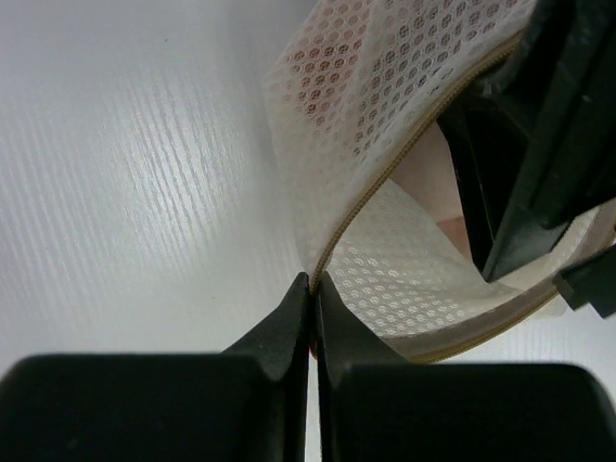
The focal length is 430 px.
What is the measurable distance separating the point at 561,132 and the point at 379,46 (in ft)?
0.236

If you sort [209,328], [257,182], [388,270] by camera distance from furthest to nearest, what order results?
[209,328] > [257,182] > [388,270]

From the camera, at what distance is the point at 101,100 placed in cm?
18.0

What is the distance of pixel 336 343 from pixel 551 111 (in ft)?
0.187

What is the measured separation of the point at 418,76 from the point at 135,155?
12.9 centimetres

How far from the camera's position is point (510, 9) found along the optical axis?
0.105 metres

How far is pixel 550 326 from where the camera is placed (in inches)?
9.63

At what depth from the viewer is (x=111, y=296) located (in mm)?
208

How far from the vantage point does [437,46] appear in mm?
114

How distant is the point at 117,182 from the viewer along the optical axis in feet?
0.628

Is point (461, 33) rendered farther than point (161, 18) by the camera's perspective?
No

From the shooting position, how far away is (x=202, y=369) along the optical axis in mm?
34

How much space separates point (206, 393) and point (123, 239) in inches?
7.29

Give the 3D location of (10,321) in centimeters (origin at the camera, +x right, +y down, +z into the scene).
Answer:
(-14.4, 4.4, 20.7)

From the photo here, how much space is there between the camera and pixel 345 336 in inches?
3.55

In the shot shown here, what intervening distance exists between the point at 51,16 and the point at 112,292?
0.400 ft

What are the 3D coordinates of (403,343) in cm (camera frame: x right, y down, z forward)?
(3.5, 4.1, 15.6)

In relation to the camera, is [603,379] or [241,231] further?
[603,379]

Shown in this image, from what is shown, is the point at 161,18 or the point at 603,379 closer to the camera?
the point at 161,18

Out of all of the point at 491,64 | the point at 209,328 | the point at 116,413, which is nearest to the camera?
the point at 116,413

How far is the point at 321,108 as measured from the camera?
0.140 m

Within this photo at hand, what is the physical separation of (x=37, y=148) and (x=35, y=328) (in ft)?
0.292

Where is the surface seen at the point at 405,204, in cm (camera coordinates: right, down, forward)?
(4.3, -1.2, 18.6)
